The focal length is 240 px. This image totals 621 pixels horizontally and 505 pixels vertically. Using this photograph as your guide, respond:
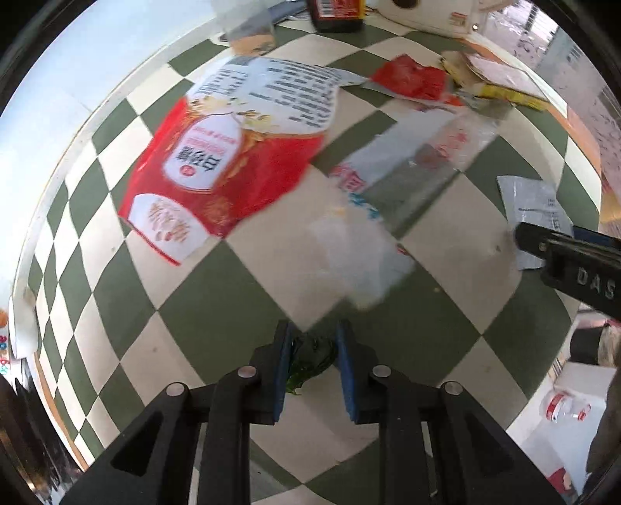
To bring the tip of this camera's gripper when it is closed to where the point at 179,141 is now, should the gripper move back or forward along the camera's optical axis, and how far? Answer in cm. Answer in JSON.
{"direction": "forward", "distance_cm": 2.2}

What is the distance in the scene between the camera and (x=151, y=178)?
155 millimetres

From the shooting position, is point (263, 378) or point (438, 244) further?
point (438, 244)

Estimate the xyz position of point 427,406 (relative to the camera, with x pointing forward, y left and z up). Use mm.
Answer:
(60, -37, -45)

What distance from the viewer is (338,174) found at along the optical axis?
142 mm

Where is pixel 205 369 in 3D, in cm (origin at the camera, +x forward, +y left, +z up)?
(13.1, 6.8, -6.6)

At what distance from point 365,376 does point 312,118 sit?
16.6 cm

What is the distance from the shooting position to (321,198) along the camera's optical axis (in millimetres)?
140

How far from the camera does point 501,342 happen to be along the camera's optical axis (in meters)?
0.11

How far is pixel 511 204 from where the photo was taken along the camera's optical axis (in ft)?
0.40

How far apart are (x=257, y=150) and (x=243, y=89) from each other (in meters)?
0.07

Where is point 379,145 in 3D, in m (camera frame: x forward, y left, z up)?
(0.142, -0.045, 0.081)

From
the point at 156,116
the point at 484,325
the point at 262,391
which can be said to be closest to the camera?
the point at 262,391

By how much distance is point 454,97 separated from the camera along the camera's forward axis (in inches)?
5.66

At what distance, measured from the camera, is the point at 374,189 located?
13.7cm

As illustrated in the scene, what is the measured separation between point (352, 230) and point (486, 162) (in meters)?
0.12

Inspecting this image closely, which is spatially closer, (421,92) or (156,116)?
(421,92)

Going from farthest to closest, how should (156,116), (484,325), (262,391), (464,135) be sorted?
(156,116) → (464,135) → (484,325) → (262,391)

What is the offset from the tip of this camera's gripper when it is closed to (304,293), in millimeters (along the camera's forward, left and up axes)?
(1, 4, 20)

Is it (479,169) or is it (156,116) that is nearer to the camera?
(479,169)

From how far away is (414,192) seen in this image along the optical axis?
13.3 centimetres

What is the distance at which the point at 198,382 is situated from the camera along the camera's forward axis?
13.0cm

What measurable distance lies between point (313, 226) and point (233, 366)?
96 millimetres

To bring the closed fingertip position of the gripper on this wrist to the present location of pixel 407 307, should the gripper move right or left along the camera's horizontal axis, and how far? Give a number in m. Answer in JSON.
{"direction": "right", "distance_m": 0.052}

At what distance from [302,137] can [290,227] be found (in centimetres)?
6.8

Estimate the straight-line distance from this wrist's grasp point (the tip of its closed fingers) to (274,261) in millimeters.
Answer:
44

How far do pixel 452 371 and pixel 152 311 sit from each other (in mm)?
202
